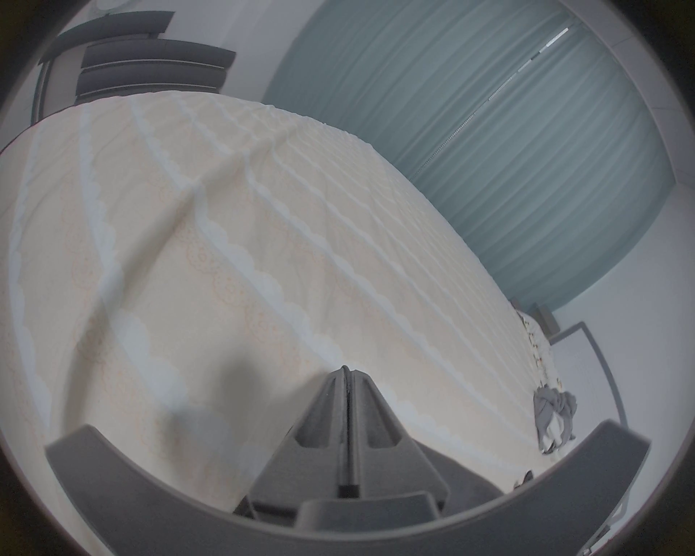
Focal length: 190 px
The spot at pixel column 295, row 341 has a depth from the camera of 0.110 m.
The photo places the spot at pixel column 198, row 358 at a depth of 0.073 m.
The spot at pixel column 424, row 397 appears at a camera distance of 0.144 m.
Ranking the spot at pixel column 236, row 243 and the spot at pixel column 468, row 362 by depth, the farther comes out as the spot at pixel column 468, row 362.
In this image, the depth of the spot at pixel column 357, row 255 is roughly 0.203 m.
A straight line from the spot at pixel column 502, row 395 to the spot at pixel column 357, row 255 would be 0.371 m long.
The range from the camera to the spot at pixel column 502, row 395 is 0.249 m.
